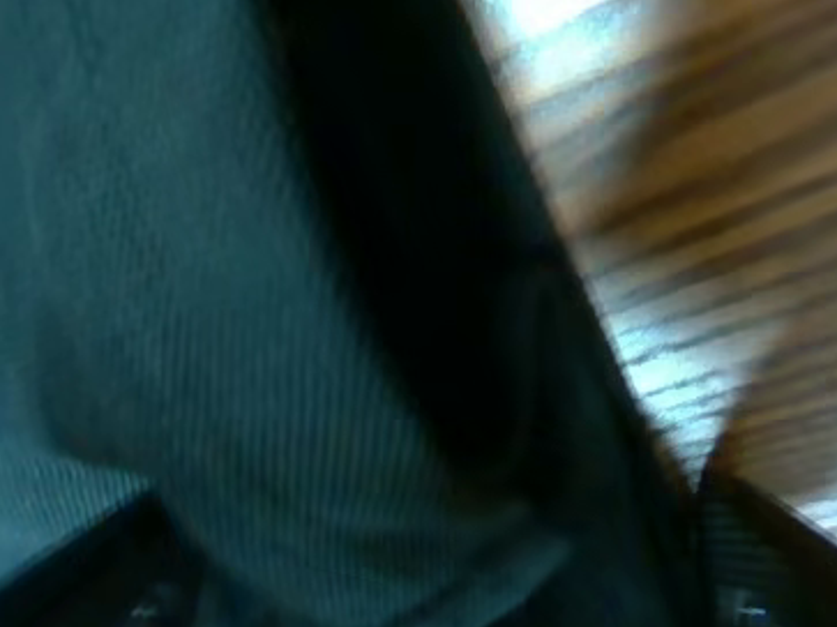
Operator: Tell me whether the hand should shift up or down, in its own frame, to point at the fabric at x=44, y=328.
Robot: Up.
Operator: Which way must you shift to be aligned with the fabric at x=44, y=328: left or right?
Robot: Left.
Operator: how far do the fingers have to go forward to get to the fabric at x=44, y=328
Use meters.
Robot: Roughly 0.007 m.
